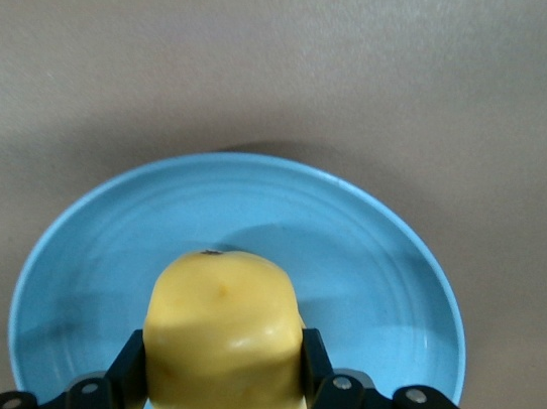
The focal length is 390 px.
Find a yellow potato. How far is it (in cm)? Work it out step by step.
Position in the image: (222, 330)
Endpoints: (145, 354), (300, 346)
Size in pixels = √((300 − 145)² + (354 − 346)²) = 155 px
Actual size ≈ 5.5 cm
Distance = focal length × actual size ÷ size in pixels = 390 × 5.5 ÷ 155 = 13.8 cm
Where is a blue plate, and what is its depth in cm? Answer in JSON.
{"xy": [369, 285], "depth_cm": 17.0}
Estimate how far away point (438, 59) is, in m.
0.153
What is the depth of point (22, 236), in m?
0.186
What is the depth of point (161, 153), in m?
0.170
